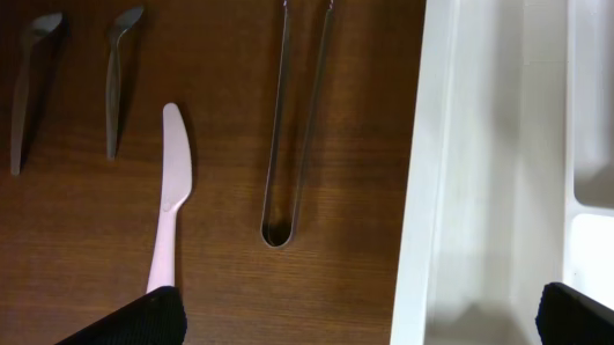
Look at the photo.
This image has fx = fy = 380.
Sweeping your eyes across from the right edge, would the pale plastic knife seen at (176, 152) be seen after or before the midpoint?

after

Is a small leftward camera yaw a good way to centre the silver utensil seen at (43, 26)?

yes

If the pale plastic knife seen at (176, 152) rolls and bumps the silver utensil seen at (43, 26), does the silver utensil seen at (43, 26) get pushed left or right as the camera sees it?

left

